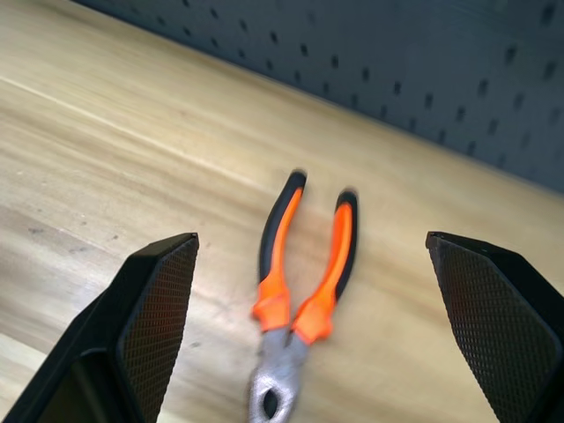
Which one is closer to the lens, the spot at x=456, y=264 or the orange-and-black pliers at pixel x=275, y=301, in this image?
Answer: The spot at x=456, y=264
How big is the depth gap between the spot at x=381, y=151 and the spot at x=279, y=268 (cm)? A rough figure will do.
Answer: 7 centimeters
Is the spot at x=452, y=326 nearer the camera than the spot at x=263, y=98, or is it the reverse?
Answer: The spot at x=452, y=326
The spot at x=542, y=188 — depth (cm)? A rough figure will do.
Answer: 27 centimeters
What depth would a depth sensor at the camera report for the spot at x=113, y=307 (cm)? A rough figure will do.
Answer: 6 centimeters
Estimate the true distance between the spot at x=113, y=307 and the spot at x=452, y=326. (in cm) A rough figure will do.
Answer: 8 centimeters
